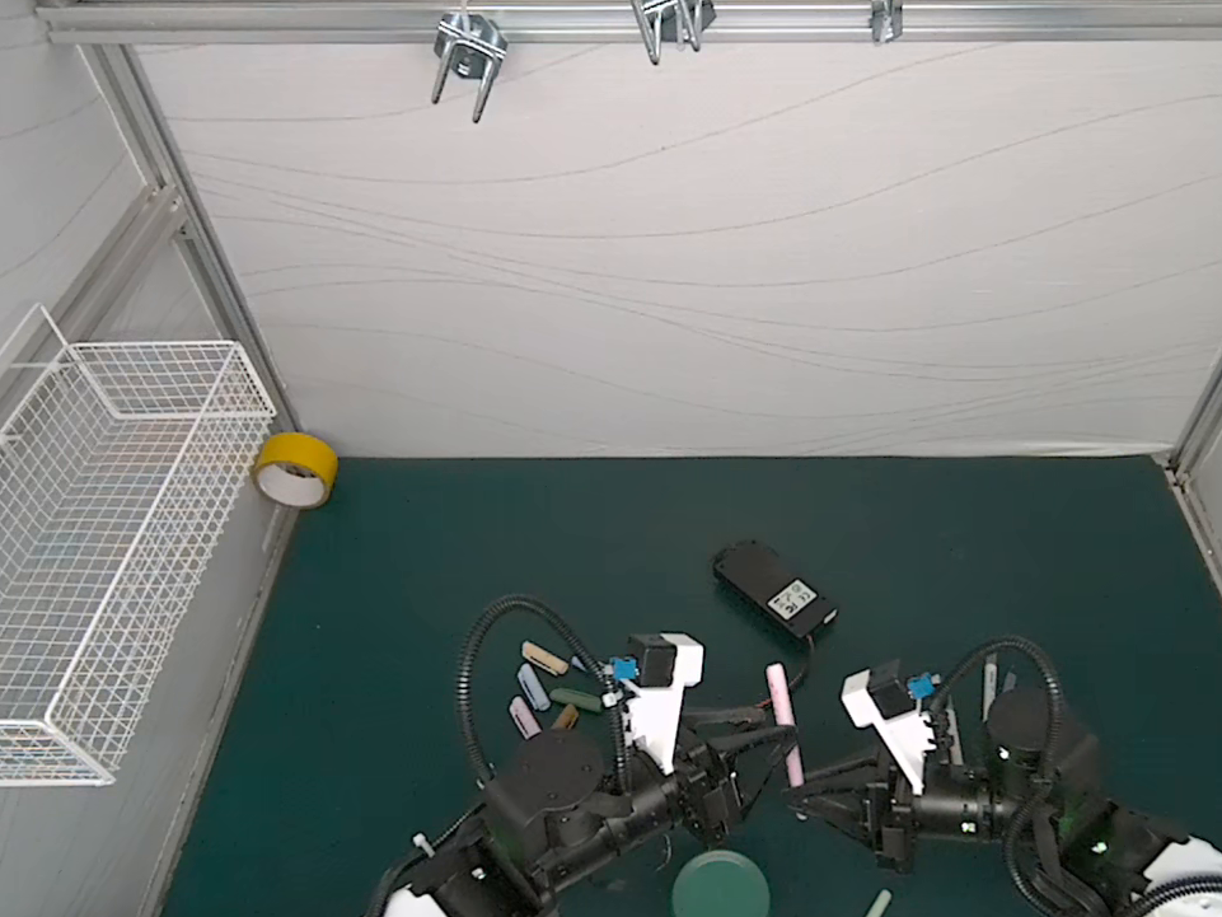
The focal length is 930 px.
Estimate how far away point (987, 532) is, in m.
1.200
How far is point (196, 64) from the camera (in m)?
0.883
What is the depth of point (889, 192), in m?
0.975
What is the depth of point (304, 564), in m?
1.170
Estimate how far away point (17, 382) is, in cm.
74.3
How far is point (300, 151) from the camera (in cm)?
94.8
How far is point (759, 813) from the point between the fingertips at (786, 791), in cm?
7.5
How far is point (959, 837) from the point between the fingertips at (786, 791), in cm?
13.6
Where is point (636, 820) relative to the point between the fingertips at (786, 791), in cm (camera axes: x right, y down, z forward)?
-11.1, -0.6, -10.0
